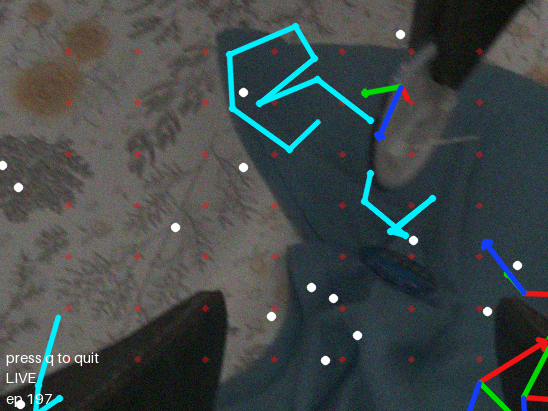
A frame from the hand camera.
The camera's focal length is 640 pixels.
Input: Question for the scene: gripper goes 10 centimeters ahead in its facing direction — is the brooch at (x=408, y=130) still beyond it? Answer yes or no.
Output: no
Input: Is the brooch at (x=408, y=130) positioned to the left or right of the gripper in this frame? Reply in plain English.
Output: From what I can see, right.
